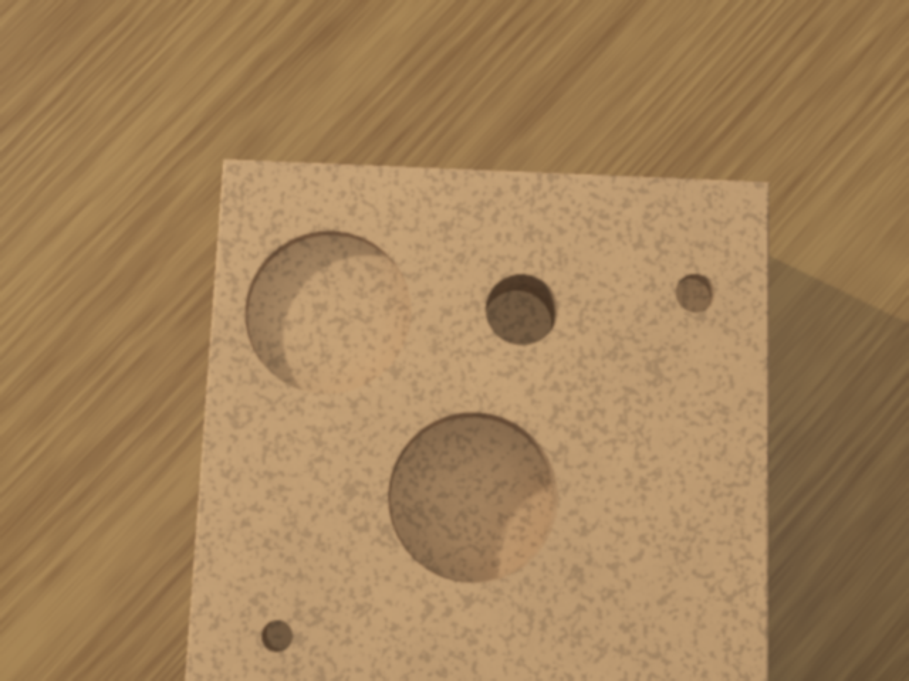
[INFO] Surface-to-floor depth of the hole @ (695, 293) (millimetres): 5
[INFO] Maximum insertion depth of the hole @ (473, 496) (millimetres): 11
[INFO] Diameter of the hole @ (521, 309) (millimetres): 14
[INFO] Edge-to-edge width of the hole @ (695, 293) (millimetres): 8
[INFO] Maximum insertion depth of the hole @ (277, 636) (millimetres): 7
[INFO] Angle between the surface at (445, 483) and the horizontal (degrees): 0
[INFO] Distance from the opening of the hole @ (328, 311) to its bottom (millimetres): 4
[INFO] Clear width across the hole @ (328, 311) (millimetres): 31
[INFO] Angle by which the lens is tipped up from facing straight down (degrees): 9
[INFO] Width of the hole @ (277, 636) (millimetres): 6
